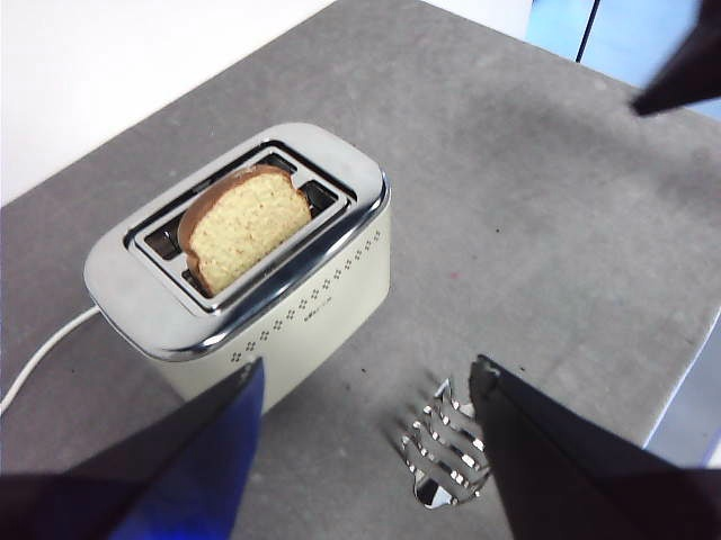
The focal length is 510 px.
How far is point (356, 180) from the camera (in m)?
0.450
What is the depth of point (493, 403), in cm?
11.2
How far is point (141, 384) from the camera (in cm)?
54.3
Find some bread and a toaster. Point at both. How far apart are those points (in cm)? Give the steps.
Bread: pixel (251, 210), depth: about 39.2 cm
Toaster: pixel (288, 312), depth: about 40.6 cm
Gap across the image: about 8.3 cm
Depth gap = 40.6 - 39.2 = 1.4 cm
Straight-line distance = sqrt(gap across the image^2 + depth gap^2) = sqrt(8.3^2 + 1.4^2) = 8.4 cm
